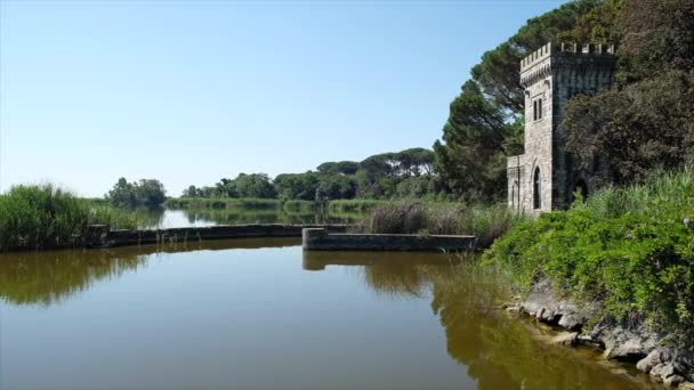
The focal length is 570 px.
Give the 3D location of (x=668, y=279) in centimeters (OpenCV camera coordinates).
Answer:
(278, 74, 491)

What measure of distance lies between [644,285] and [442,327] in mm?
2712

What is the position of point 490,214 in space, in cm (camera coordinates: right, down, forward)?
(415, 58, 1644)

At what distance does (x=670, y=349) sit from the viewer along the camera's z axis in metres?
5.28

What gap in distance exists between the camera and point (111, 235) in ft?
55.7

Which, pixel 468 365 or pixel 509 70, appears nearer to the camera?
pixel 468 365

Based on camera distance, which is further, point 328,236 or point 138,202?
point 138,202

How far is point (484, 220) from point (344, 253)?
418cm

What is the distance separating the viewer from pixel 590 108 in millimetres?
16422

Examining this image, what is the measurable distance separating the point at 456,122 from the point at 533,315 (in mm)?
23852

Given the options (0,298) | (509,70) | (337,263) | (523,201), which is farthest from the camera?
(509,70)

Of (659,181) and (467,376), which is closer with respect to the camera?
(467,376)

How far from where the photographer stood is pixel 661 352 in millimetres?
5371

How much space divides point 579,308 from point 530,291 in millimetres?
1480

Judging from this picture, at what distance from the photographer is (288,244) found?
18.5 m

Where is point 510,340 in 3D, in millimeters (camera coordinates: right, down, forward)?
(1915, 1701, 6633)

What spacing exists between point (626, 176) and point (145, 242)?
47.5 feet

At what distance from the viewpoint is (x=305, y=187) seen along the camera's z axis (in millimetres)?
73750

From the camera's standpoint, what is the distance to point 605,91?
17062mm

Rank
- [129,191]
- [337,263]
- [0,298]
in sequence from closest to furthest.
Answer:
[0,298]
[337,263]
[129,191]

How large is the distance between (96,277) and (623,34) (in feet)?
53.8

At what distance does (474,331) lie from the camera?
7.01 metres

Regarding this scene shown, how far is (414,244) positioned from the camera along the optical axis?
15.6 meters
